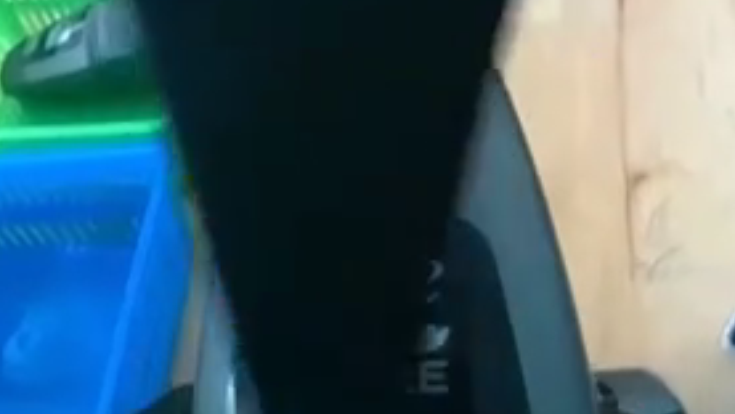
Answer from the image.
Let me know the depth of pixel (582, 96). Tell me briefly.
The distance between the lens and pixel (582, 96) is 13.7 inches.
What's the distance to pixel (165, 205) from the camera position? Tell me briefly.
The depth of pixel (165, 205) is 12.0 inches.
How far is pixel (309, 224) from me, looking through this camera? Tell me briefly.
Pixel (309, 224) sits 2.4 inches from the camera.
Kindly provide the distance between pixel (309, 224) and pixel (279, 240). Tell me briefly.
Going straight from pixel (309, 224) to pixel (279, 240) covers 0.1 inches.
Please report the distance between the lens and pixel (279, 240). Tell me briefly.
The range from the camera to pixel (279, 240) is 2.4 inches.
From this vantage point, how far off is pixel (171, 279)? Tell me briefly.
Pixel (171, 279) is at a depth of 12.5 inches.
distance from camera to pixel (147, 200)? Tell me briefly.
Seen from the camera, pixel (147, 200) lies at a depth of 12.9 inches.
At what distance from the camera does pixel (277, 234) appear? Tell me briefly.
The camera sees pixel (277, 234) at a depth of 2.4 inches.
